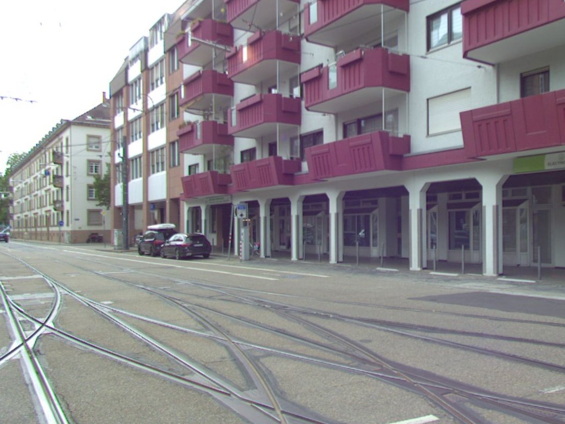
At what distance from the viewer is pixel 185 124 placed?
32757 mm

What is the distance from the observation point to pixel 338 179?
2094 centimetres

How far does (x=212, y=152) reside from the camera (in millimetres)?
33070

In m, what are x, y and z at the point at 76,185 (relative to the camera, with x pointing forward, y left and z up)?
(72.28, 26.07, 3.27)

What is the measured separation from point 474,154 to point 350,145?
5494 mm

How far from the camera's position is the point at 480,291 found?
42.2 ft

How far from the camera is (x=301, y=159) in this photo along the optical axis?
81.1 feet

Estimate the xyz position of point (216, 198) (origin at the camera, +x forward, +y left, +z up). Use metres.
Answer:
(33.21, 3.92, 0.77)

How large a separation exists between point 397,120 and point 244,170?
1000 centimetres

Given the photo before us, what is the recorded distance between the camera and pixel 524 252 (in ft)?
60.3

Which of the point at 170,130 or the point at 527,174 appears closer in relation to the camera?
the point at 527,174

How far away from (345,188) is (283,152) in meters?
5.40

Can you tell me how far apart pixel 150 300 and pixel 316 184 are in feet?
39.1

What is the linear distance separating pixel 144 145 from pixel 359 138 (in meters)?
31.2

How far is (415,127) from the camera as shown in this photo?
18072 millimetres

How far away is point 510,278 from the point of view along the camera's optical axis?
14.4 meters

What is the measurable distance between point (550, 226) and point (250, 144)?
16.4 m

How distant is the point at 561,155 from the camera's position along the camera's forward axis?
13.1 metres

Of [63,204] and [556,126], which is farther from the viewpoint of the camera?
[63,204]

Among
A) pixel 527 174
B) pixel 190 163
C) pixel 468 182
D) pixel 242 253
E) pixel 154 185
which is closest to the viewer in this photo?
pixel 527 174

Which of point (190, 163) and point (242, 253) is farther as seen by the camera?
point (190, 163)

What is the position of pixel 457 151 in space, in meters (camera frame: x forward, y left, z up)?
(15.79, -5.36, 1.83)

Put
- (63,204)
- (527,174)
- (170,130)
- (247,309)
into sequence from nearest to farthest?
(247,309), (527,174), (170,130), (63,204)
